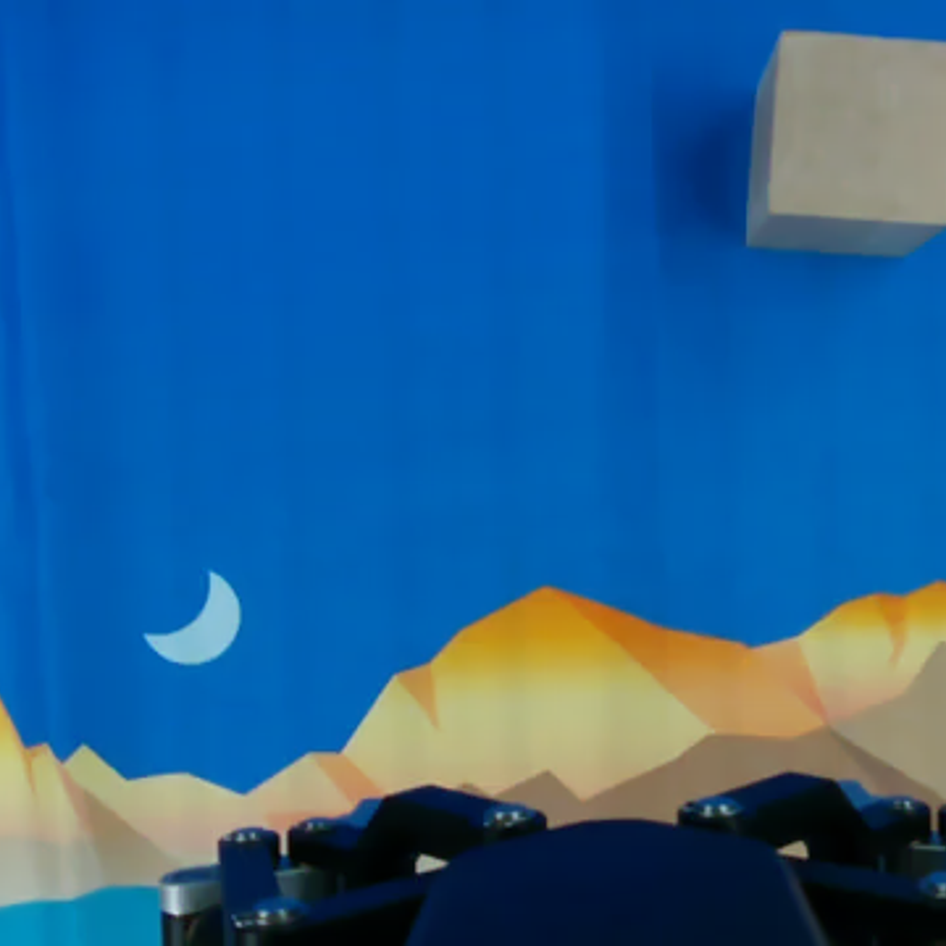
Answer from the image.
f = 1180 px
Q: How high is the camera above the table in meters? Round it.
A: 0.45
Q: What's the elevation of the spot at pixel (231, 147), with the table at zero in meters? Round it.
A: 0.00
